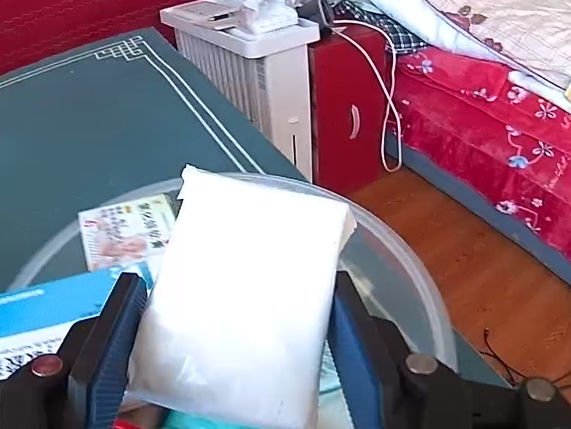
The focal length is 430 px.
the soft white pouch measured width ... 45 millimeters
